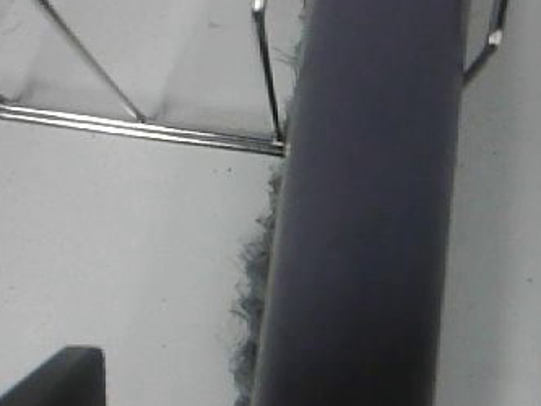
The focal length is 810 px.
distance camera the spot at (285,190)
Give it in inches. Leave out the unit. 5.5
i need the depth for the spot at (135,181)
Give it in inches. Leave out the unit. 9.4
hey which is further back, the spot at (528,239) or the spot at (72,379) spot at (528,239)
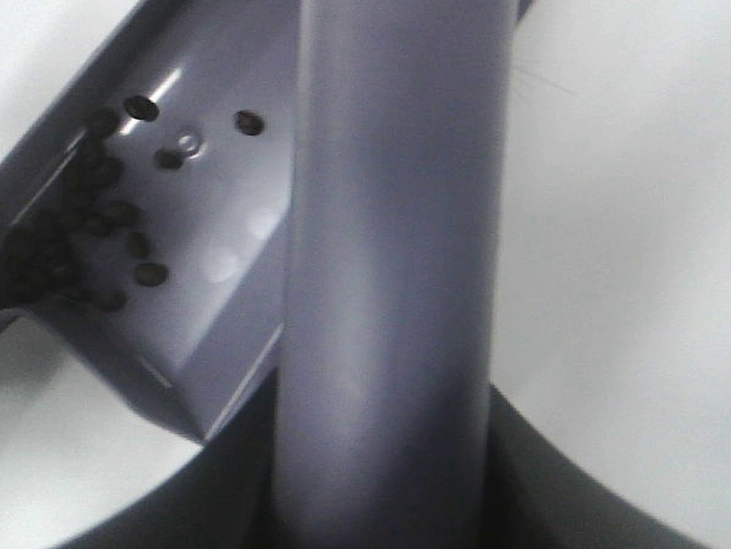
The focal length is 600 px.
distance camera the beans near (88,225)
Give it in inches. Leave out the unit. 9.2
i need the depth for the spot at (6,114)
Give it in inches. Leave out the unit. 9.3
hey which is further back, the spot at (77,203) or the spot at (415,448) spot at (77,203)
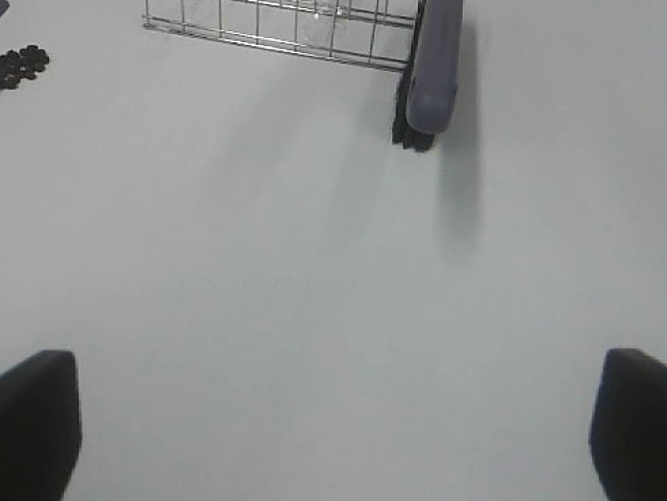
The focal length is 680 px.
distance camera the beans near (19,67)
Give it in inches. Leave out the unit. 23.2
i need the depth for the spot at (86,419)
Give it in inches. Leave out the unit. 15.1
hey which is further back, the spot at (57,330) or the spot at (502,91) spot at (502,91)
